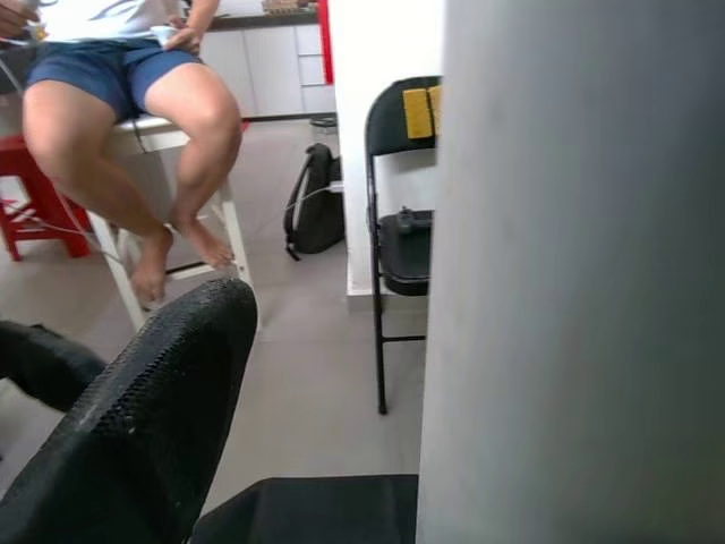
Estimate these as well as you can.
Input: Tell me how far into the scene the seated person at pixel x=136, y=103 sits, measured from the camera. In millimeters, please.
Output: 913 millimetres
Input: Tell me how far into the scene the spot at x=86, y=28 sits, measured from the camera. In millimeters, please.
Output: 904 millimetres
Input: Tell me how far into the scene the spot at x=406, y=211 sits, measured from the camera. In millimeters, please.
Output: 1099 millimetres
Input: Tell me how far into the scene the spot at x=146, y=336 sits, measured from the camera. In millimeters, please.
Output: 71 millimetres
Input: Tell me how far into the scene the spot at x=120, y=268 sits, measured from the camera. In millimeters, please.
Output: 1004 millimetres
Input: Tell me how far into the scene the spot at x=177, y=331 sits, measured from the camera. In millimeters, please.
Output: 70 millimetres
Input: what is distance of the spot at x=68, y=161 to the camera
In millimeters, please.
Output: 824 millimetres
